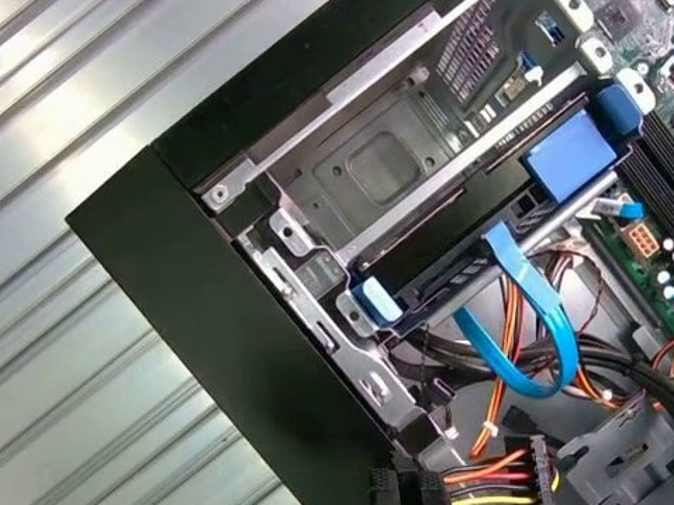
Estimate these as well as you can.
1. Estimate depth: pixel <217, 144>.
It's roughly 17.4 cm from the lens.
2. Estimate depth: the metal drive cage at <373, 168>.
It's roughly 34.4 cm from the lens.
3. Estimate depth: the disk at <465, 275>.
It's roughly 19.7 cm from the lens.
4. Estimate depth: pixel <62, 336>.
It's roughly 35.4 cm from the lens.
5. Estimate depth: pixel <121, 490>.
It's roughly 35.1 cm from the lens.
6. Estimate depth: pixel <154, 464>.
It's roughly 35.1 cm from the lens.
